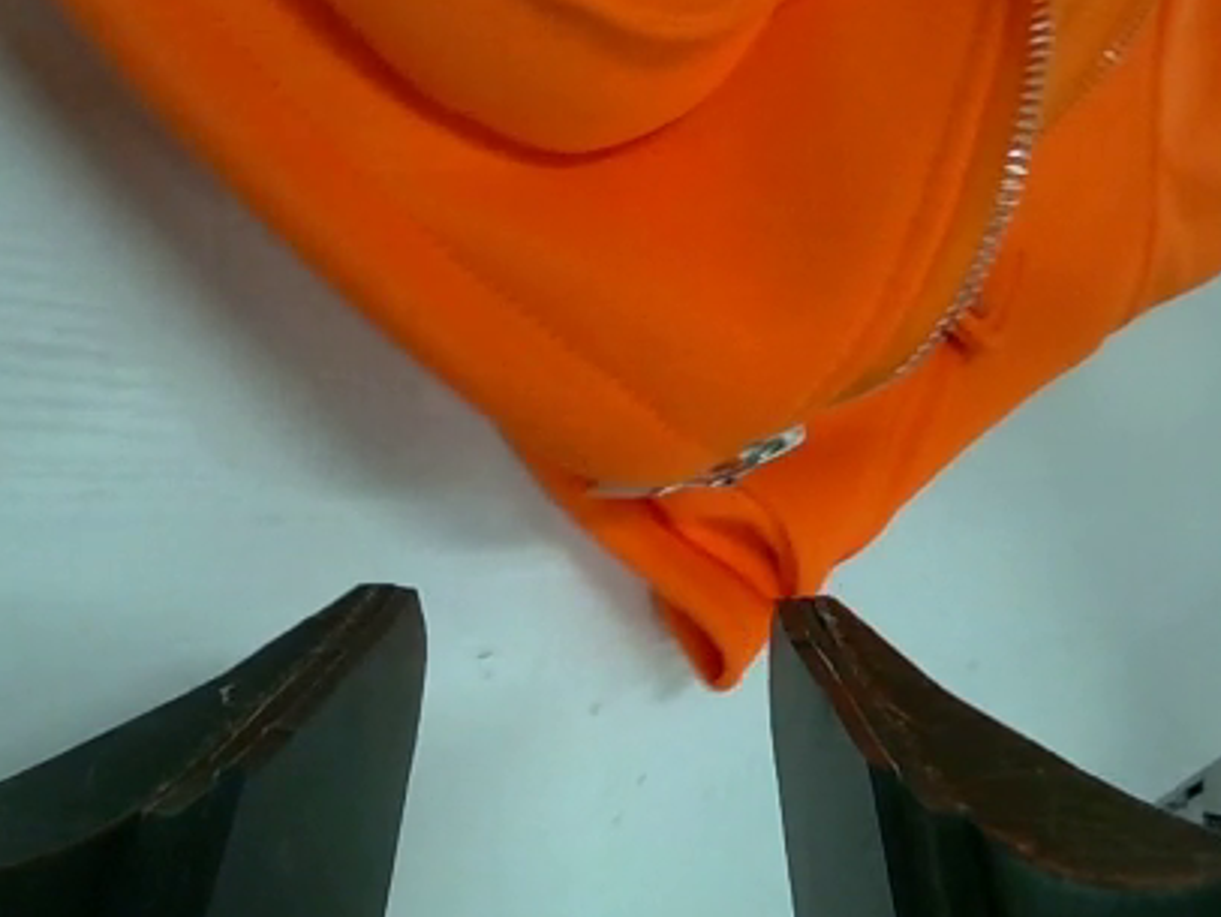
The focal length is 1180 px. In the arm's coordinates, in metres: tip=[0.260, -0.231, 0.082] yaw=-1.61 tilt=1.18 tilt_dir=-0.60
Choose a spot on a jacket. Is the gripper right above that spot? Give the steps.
Jacket: pixel (678, 133)
Where the gripper would land: (278, 587)
Gap right in the picture ≈ 0.041 m
Gap up in the picture ≈ 0.075 m
Picture right, in the arm's axes = (cos(yaw), sin(yaw)) = (cos(-1.61), sin(-1.61)) = (-0.039, -0.999)
Picture up, in the arm's axes = (-sin(yaw), cos(yaw)) = (0.999, -0.039)
Move = gap right * picture right + gap up * picture up = 0.041 * (-0.039, -0.999) + 0.075 * (0.999, -0.039) = (0.073, -0.044) m
New position = tip + move = (0.260, -0.231) + (0.073, -0.044) = (0.333, -0.275) m
Length of the move = sqrt(0.073^2 + (-0.044)^2) = 0.085 m
Lined up (within 0.02 m)? 0.085 >= 0.02, so no
